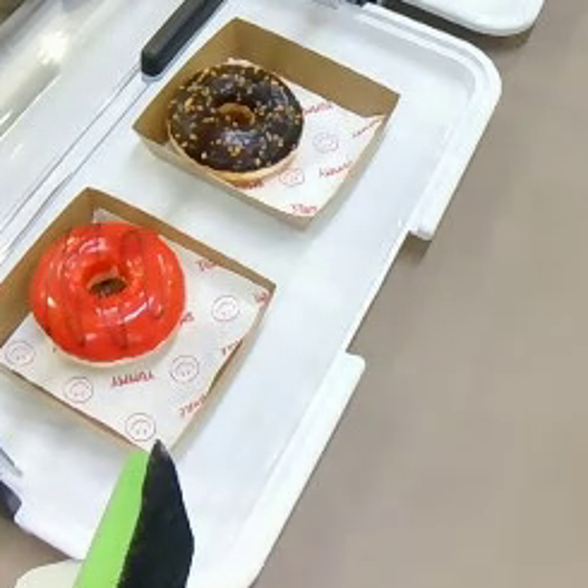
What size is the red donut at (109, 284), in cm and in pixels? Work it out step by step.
True size ≈ 9.1 cm
Opposite edges: (32, 294), (183, 294)
Size in pixels = 183 − 32 = 151 px
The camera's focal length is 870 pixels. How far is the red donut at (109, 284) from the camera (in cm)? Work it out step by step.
Depth = focal length × true size / size in pixels = 870 × 9.1 / 151 = 52.4 cm
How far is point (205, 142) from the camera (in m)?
0.578
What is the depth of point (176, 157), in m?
0.560
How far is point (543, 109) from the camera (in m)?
0.669
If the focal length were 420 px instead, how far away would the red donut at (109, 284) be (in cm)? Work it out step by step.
Depth = focal length × true size / size in pixels = 420 × 9.1 / 151 = 25.3 cm
